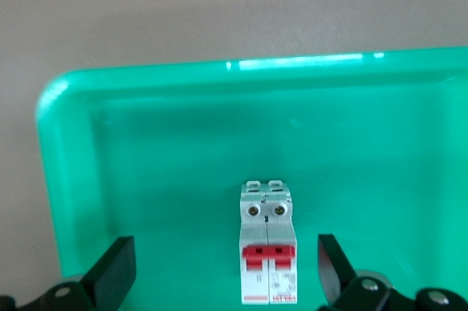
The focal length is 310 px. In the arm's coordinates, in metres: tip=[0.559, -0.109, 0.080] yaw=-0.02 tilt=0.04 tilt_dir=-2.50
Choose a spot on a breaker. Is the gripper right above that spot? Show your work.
Breaker: pixel (266, 234)
Going straight down, the gripper lands at: (236, 186)
Gap right in the image ~ 0.023 m
Gap up in the image ~ -0.014 m
Image right, in the arm's axes = (cos(yaw), sin(yaw)) = (cos(-0.02), sin(-0.02)) = (1.000, -0.020)
Image up, in the arm's axes = (-sin(yaw), cos(yaw)) = (0.020, 1.000)
Move = gap right * image right + gap up * image up = 0.023 * (1.000, -0.020) + (-0.014) * (0.020, 1.000) = (0.023, -0.014) m
Target = tip + move = (0.559, -0.109) + (0.023, -0.014) = (0.582, -0.123) m
Distance to move = sqrt(0.023**2 + (-0.014)**2) = 0.027 m
Lined up (within 0.02 m)? 0.027 >= 0.02, so no
